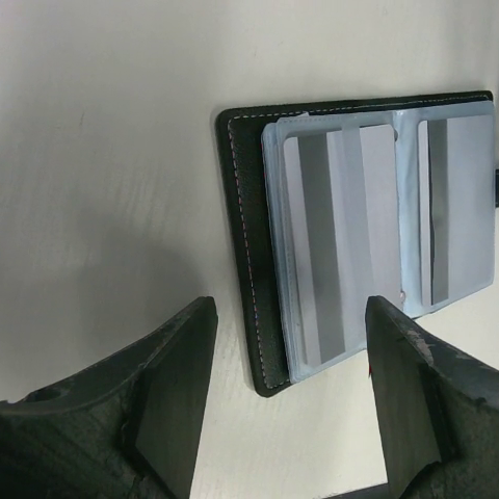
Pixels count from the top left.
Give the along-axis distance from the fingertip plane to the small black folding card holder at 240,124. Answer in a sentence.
The gripper's remaining advance to be level with the small black folding card holder at 240,124 is 41 mm.
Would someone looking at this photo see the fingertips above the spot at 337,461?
Yes.
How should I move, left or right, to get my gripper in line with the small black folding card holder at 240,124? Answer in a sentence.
From the hand's current position, the small black folding card holder at 240,124 is to the left.
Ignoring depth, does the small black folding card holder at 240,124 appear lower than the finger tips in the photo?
No.
